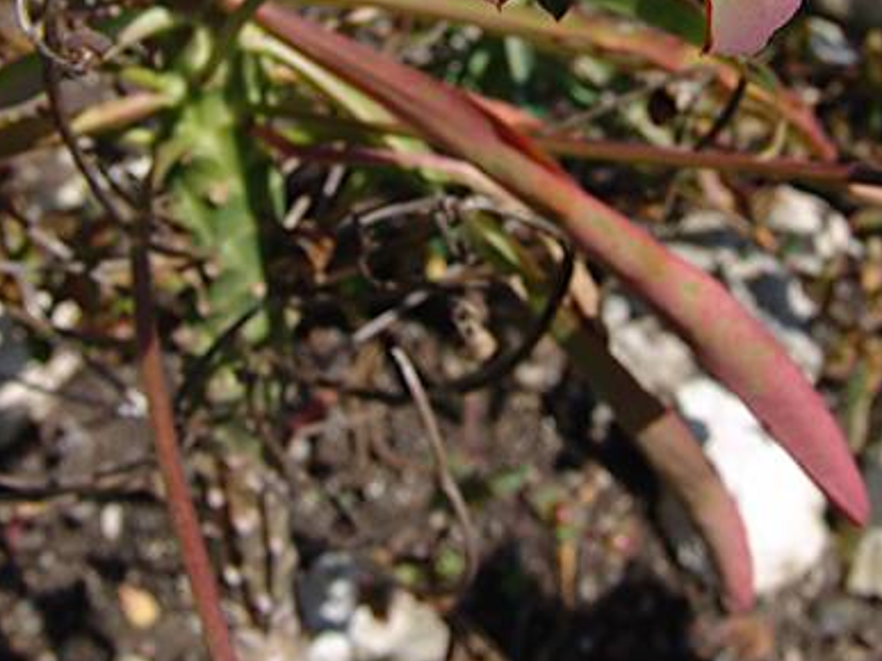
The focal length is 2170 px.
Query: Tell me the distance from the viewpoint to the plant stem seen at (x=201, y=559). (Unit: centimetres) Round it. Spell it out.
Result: twenty centimetres
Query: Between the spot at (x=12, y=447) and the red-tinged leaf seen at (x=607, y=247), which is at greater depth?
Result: the spot at (x=12, y=447)
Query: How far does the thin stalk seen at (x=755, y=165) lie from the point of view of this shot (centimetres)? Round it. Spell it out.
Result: twenty-one centimetres
